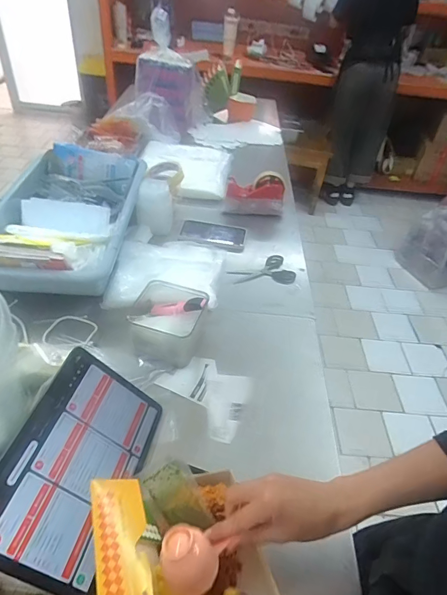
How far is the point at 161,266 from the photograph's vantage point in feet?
2.820

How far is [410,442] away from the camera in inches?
63.80

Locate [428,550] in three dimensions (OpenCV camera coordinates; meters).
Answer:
(0.172, 0.212, 0.328)

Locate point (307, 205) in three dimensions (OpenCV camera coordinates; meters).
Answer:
(0.607, -0.669, 2.847)

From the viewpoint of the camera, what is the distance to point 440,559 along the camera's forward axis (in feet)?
1.044

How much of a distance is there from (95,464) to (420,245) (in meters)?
2.217

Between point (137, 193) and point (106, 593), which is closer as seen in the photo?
point (106, 593)

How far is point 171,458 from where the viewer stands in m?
0.555

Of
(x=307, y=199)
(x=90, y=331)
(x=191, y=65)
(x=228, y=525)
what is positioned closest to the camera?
(x=228, y=525)

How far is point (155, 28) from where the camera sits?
60.45 inches

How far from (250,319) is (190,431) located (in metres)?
0.268

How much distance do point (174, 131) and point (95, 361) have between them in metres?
1.084

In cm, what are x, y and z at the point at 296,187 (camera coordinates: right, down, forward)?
(51.7, -78.1, 277.6)

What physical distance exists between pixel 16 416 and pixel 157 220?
1.966 ft

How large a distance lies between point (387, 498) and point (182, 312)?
41.9 cm

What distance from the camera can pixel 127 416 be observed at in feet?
1.813

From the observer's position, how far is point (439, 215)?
231.0 centimetres

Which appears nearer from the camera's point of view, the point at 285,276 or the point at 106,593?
the point at 106,593

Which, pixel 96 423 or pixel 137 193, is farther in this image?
pixel 137 193

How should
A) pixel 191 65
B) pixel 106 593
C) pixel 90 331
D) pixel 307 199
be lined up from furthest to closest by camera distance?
pixel 307 199, pixel 191 65, pixel 90 331, pixel 106 593

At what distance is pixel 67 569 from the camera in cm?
42.0

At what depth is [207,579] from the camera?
0.373 m

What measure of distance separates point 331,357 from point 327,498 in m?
1.497
